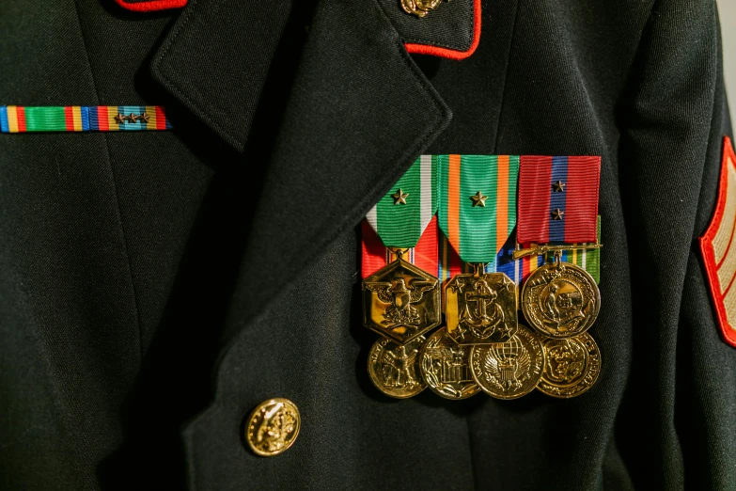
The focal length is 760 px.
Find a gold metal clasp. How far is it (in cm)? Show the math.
Position in the image: (553, 249)
Endpoints: (513, 254), (602, 245)
Size in pixels = √((602 − 513)² + (254 − 245)²) = 89 px
Actual size ≈ 3.9 cm
Distance = focal length × actual size ÷ size in pixels = 760 × 3.9 ÷ 89 = 33.3 cm
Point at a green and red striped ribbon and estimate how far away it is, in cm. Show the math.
Position in the image: (471, 213)
Endpoints: (477, 155), (477, 261)
Size in pixels = 261 − 155 = 106 px
Actual size ≈ 4.5 cm
Distance = focal length × actual size ÷ size in pixels = 760 × 4.5 ÷ 106 = 32.3 cm
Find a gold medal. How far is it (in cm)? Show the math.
Position in the image: (401, 301)
Endpoints: (370, 275), (431, 327)
Size in pixels = √((431 − 370)² + (327 − 275)²) = 80 px
Actual size ≈ 3.4 cm
Distance = focal length × actual size ÷ size in pixels = 760 × 3.4 ÷ 80 = 32.3 cm
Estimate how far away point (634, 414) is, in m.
0.357
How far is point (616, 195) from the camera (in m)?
0.340
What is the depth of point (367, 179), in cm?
29.2
